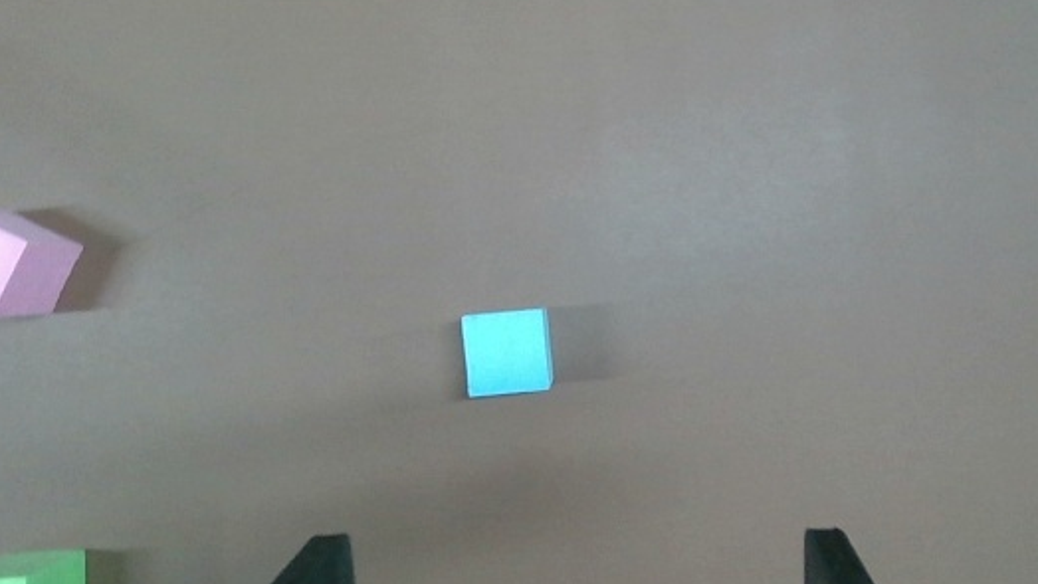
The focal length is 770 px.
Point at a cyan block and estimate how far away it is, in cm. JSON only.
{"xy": [506, 343], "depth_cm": 55.2}
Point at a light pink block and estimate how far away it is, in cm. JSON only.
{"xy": [36, 260], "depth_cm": 55.8}
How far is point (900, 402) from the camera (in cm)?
62.1
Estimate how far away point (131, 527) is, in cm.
59.8
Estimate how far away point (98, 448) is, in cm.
59.9
